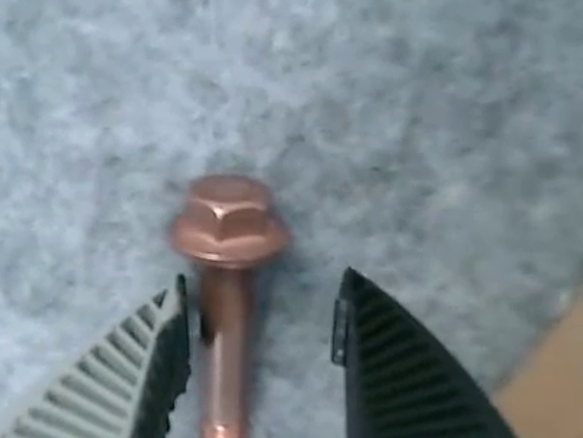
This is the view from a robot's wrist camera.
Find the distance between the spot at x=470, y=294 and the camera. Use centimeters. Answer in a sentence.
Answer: The spot at x=470, y=294 appears at a camera distance of 12 cm.
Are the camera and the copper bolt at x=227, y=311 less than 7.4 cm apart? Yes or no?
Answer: No.
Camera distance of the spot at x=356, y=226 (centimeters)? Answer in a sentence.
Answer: The scene depth at the spot at x=356, y=226 is 11 cm.
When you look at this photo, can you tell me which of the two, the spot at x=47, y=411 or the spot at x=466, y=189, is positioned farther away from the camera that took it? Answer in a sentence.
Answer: As for the spot at x=47, y=411 and the spot at x=466, y=189, the farther away is the spot at x=466, y=189.
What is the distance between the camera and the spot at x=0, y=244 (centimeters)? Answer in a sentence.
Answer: Seen from the camera, the spot at x=0, y=244 lies at a depth of 11 cm.
